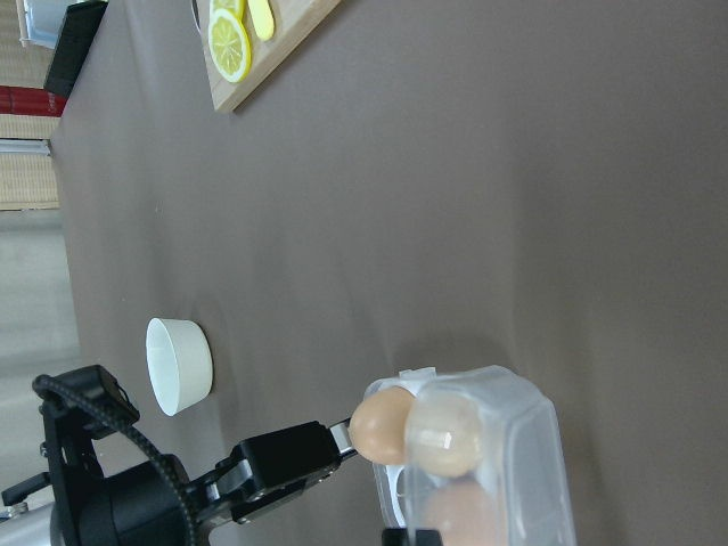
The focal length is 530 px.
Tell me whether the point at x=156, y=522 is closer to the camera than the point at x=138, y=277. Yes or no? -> yes
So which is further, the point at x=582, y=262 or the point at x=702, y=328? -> the point at x=582, y=262
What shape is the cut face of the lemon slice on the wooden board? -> The cut face of the lemon slice is round.
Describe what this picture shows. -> A robot gripper is at a clear plastic container of eggs on a grey-brown table, with a small white cup and a wooden board with lemon slices nearby.
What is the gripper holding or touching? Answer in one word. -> Egg
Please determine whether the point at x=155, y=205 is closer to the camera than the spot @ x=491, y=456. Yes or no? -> no
